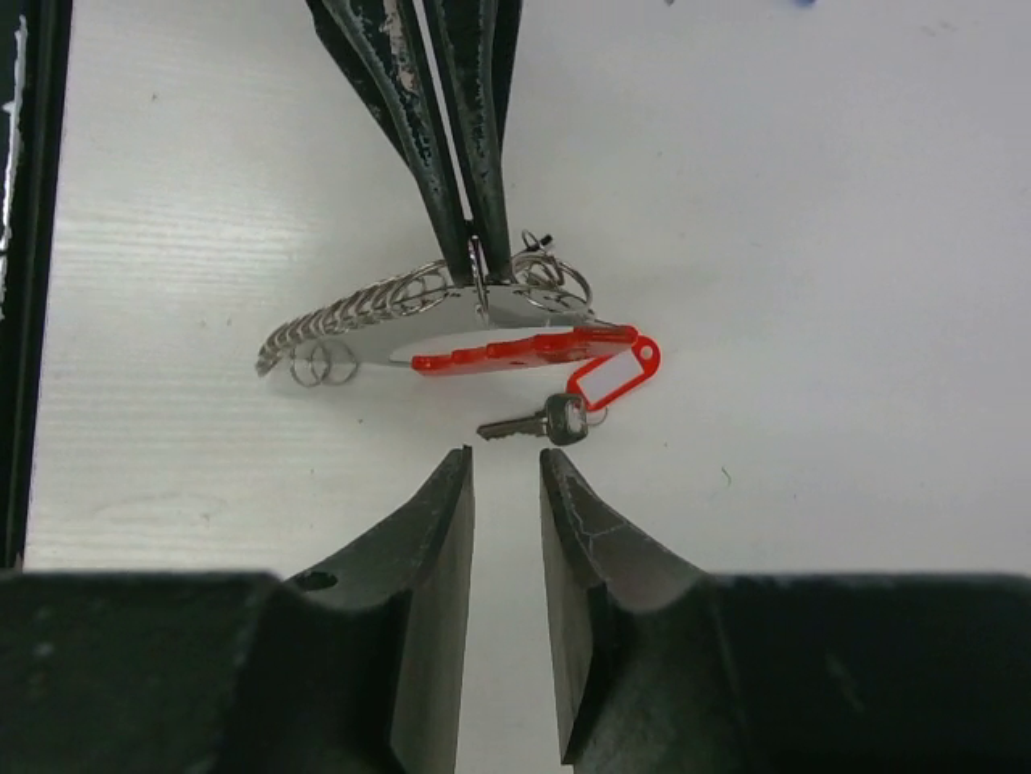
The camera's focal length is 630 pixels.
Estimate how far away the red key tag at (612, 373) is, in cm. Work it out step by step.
Physical span ≈ 4.4 cm
Opposite edges: (581, 394), (656, 346)
Apparent span = √((656 - 581)² + (394 - 346)²) = 89 px
Depth = focal length · physical span / apparent span = 630 · 4.4 / 89 = 31.1 cm
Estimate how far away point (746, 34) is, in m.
0.338
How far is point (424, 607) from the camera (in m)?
0.061
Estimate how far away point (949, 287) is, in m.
0.359
